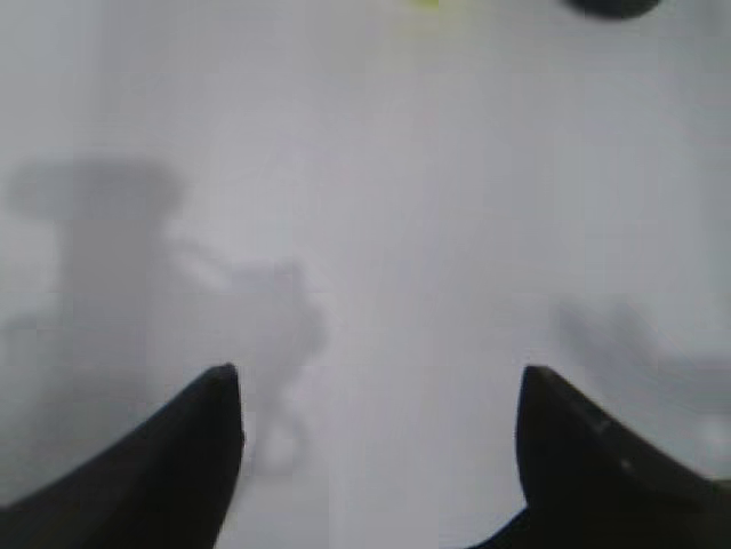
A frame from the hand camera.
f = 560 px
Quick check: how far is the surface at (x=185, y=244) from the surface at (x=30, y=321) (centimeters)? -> approximately 7.9 centimeters
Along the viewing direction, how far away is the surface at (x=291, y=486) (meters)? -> approximately 0.265 meters
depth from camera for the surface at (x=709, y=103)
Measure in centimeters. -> approximately 36.5 centimeters
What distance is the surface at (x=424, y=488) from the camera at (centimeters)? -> approximately 27.4 centimeters
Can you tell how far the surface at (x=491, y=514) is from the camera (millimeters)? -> approximately 275 millimeters
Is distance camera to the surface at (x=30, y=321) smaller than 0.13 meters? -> no
